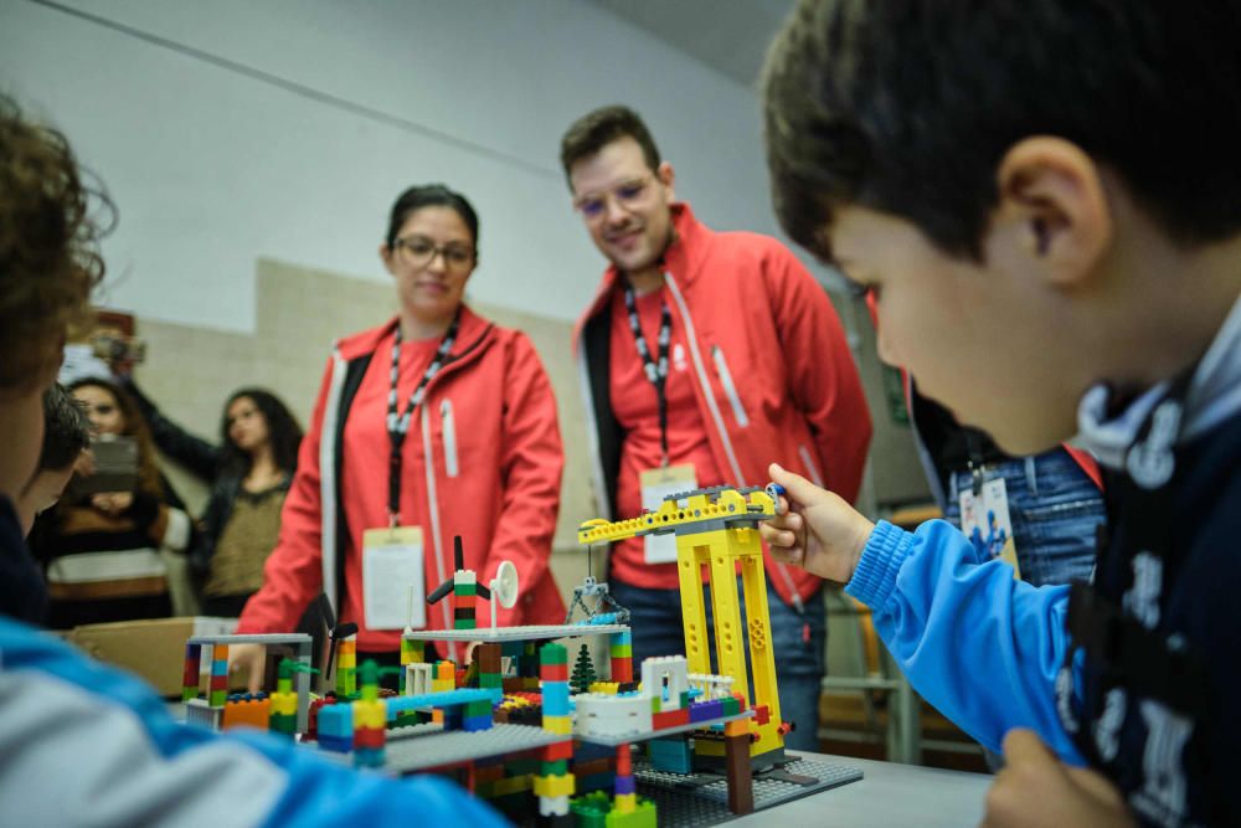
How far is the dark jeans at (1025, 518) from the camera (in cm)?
122.6
